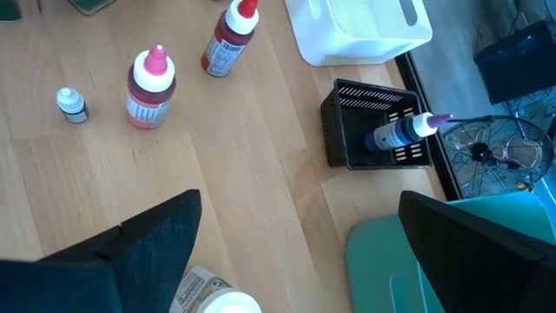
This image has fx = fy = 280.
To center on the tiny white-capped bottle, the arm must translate left.
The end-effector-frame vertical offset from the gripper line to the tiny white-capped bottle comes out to 1.7 cm up.
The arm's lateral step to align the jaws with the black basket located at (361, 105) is 11.2 cm right.
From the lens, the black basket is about 41.0 cm away.
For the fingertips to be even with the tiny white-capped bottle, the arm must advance 12.7 cm.
